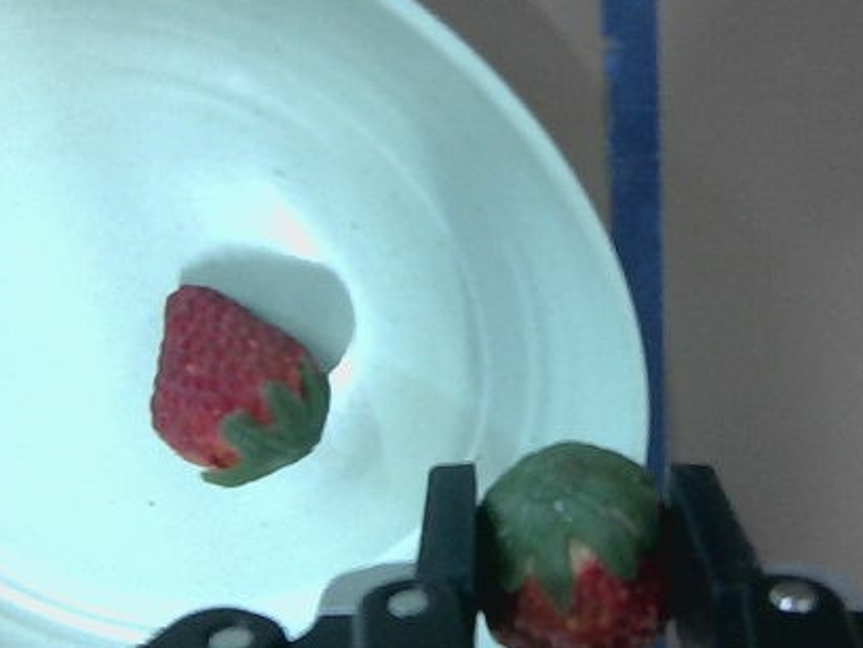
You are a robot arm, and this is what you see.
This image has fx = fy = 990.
sideways + vertical offset from gripper axis to the pale mint plate located at <104, 87>
A. left by 8.2 cm; up by 6.9 cm
B. left by 8.2 cm; down by 6.9 cm
C. right by 8.2 cm; down by 6.9 cm
D. right by 8.2 cm; up by 6.9 cm
A
Project the fingertip-to-pale mint plate located at <104, 87> vector onto the approach axis: how long is it?
A. 2.7 cm
B. 4.8 cm
A
